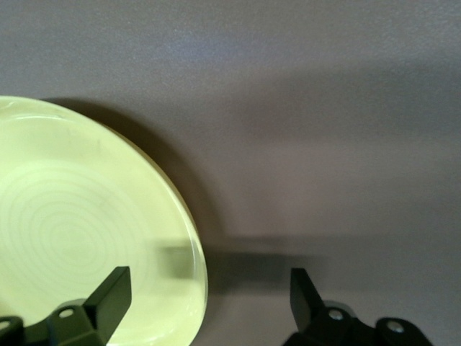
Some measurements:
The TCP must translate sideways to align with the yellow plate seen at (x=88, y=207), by 71 mm to the left.
